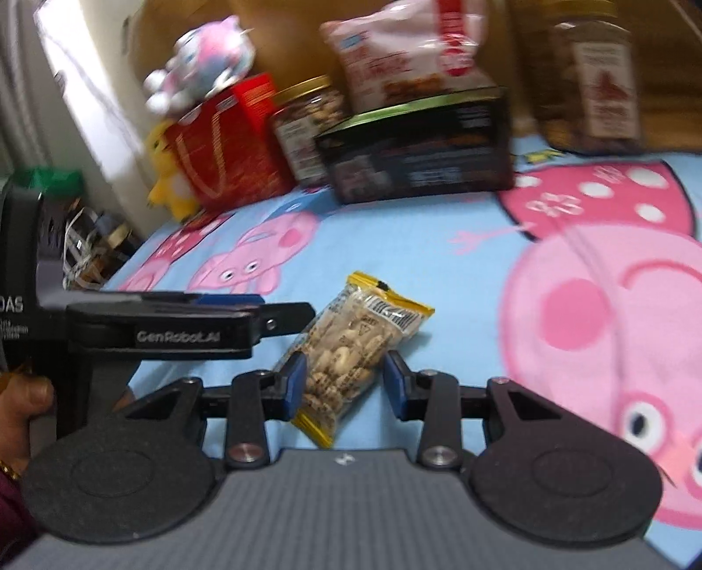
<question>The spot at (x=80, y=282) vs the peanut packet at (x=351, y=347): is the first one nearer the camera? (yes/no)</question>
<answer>no</answer>
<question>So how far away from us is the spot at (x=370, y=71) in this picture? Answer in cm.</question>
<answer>37.6</answer>
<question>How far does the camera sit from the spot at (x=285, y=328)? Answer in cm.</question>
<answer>16.0</answer>
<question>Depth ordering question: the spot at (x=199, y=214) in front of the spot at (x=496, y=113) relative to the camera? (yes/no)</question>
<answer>no</answer>
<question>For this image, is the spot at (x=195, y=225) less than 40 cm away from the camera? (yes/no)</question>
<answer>no</answer>
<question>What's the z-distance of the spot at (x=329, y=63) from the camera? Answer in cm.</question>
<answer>44.4</answer>
